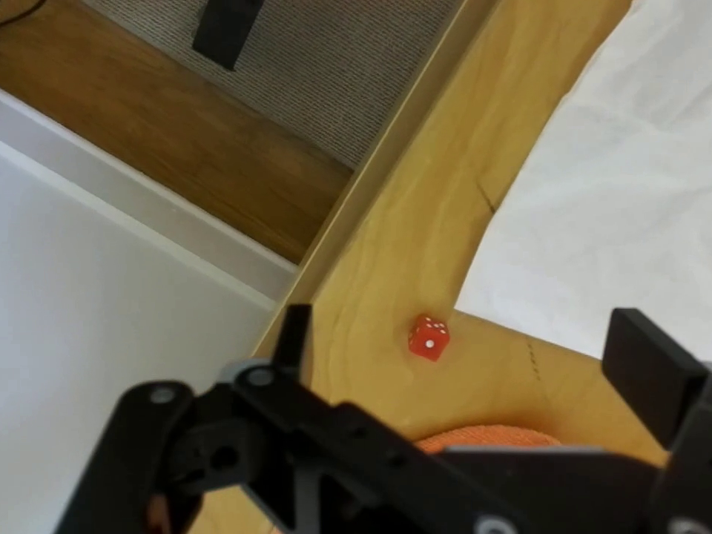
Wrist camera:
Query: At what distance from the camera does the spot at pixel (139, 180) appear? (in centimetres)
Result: About 105.7 centimetres
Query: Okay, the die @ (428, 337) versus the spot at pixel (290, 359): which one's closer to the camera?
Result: The spot at pixel (290, 359)
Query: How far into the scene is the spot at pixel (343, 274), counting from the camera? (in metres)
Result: About 0.266 metres
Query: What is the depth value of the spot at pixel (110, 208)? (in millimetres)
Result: About 907 millimetres
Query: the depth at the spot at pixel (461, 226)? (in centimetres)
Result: About 25.4 centimetres
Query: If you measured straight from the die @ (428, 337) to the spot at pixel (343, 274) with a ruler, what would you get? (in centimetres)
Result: About 5.1 centimetres
